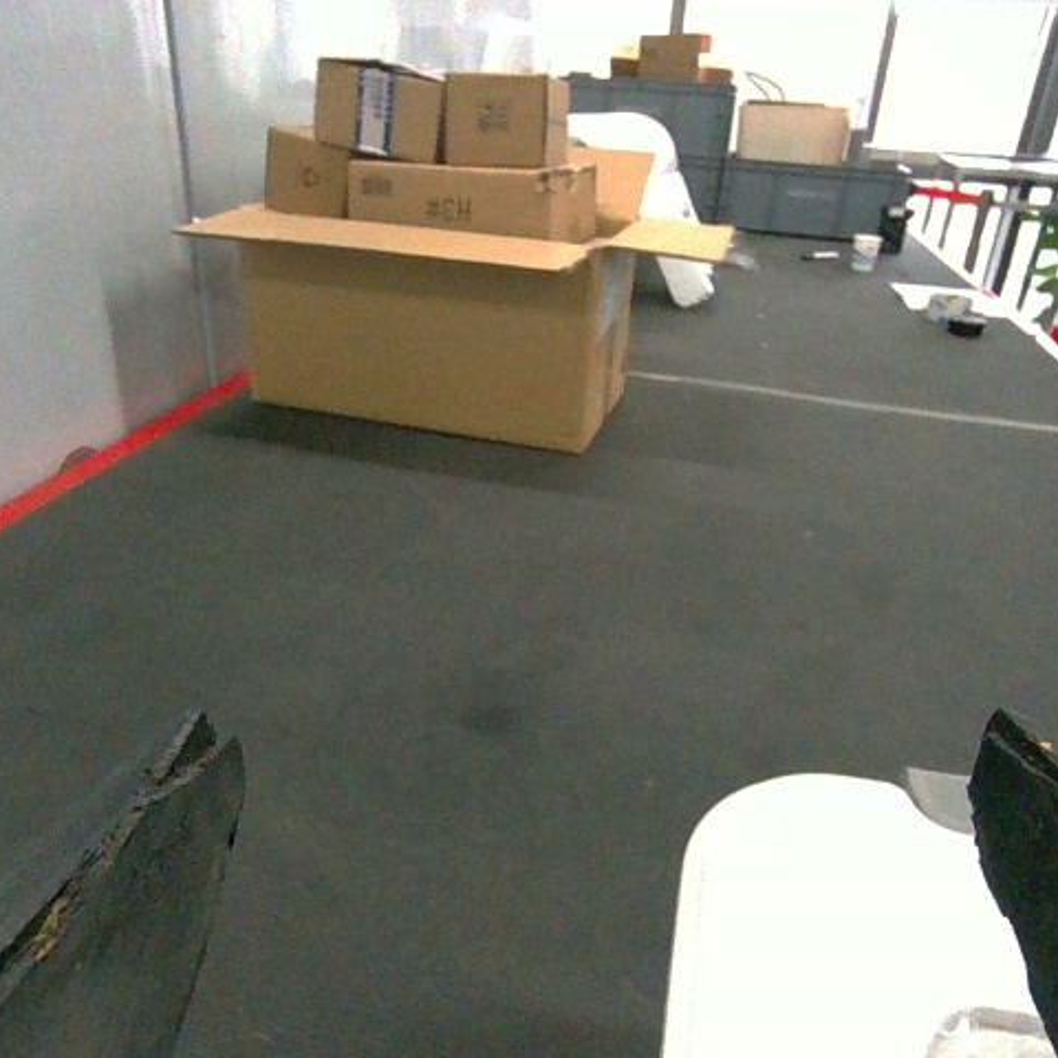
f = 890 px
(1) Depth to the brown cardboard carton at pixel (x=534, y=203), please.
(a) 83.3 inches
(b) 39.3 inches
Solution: (b) 39.3 inches
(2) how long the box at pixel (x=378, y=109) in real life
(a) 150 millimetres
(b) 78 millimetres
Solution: (a) 150 millimetres
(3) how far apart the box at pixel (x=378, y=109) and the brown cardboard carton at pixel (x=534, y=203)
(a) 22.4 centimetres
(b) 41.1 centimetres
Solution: (a) 22.4 centimetres
